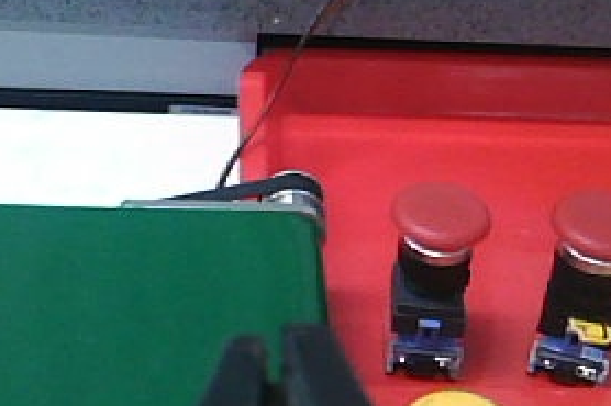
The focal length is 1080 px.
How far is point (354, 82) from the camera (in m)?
0.59
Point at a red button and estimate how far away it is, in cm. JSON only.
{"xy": [442, 218], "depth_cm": 41.1}
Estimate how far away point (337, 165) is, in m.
0.57
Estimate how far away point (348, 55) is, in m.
0.59
